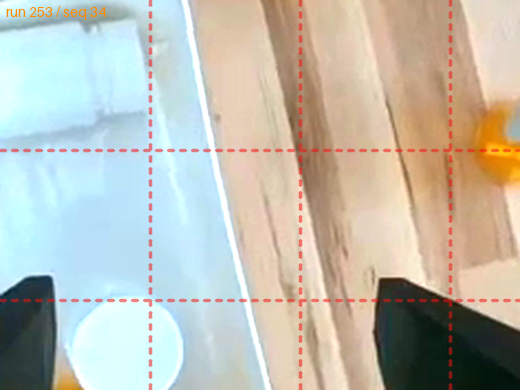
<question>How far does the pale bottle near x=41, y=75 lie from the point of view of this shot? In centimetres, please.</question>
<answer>26.1cm</answer>
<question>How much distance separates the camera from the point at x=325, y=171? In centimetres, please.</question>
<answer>32.0cm</answer>
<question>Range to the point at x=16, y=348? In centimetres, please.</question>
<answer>8.0cm</answer>
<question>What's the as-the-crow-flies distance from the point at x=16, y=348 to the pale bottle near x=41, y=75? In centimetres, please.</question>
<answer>19.9cm</answer>
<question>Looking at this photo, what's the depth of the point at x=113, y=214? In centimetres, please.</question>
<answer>29.9cm</answer>
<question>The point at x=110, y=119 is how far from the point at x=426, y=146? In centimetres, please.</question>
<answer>14.0cm</answer>
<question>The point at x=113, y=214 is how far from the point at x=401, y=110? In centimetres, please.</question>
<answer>13.5cm</answer>
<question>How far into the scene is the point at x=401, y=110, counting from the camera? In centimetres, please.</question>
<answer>32.8cm</answer>
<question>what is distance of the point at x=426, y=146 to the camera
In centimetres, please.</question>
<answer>33.0cm</answer>
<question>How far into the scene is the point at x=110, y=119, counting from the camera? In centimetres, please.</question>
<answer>29.9cm</answer>
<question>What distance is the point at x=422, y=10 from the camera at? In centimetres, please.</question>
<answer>33.0cm</answer>
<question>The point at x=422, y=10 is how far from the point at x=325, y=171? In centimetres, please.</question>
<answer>8.5cm</answer>
